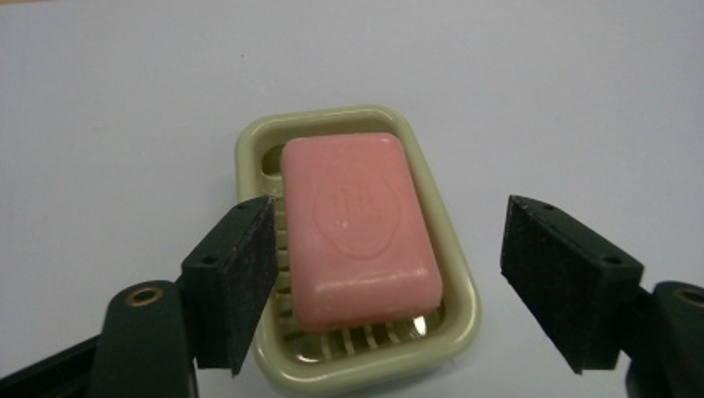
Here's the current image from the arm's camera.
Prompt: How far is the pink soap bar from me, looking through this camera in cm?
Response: 13.0

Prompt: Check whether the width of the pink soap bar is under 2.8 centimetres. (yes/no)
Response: No

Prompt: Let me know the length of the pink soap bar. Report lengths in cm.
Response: 7.5

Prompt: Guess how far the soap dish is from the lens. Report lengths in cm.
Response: 12.0

